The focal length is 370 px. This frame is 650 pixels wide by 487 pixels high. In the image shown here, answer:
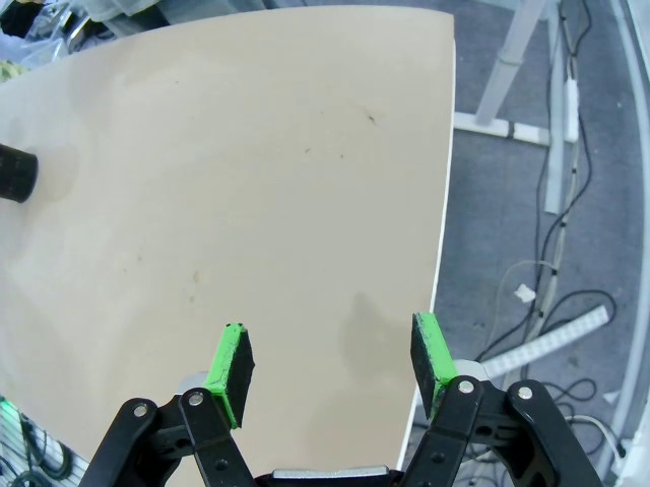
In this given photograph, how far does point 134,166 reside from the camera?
1.247ft

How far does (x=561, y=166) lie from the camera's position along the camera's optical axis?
3.597 ft

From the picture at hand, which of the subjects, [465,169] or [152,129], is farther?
[465,169]

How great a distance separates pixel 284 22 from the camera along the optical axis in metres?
0.35

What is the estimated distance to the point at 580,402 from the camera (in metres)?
1.00

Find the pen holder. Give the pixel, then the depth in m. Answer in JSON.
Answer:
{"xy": [15, 171], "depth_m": 0.391}

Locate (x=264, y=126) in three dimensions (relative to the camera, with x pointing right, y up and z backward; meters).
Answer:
(-0.060, 0.123, -0.348)

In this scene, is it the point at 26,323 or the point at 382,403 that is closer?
the point at 382,403

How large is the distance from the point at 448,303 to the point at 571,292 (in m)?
0.45

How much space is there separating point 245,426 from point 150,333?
141 millimetres

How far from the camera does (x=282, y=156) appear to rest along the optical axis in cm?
34.1

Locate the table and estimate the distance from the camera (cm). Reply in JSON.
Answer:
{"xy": [253, 151], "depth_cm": 34.8}

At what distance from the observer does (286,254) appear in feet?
1.09

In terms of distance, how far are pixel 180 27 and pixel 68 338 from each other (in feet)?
1.40

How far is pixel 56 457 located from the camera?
0.55 metres

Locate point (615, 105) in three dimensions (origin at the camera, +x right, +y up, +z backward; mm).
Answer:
(1158, 582, -1052)

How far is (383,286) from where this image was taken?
312 mm

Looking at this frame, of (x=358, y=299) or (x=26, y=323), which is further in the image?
(x=26, y=323)

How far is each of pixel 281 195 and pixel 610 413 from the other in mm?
1411
